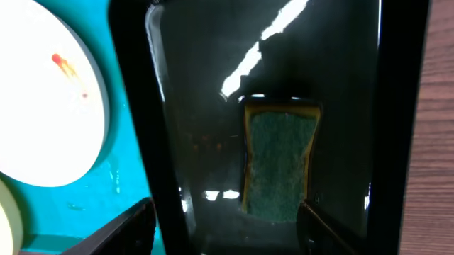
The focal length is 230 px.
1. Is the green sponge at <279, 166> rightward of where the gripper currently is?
Yes
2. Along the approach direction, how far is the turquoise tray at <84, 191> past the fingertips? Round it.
About 5in
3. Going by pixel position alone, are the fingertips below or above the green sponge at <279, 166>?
Below
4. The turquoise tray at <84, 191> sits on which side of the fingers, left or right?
Left
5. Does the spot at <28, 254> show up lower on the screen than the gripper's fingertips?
Yes
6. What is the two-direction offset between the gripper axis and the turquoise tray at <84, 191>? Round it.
6in left, 4in down
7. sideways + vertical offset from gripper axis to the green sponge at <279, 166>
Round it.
2in right, 1in down
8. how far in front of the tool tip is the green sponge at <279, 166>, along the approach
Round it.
About 3in
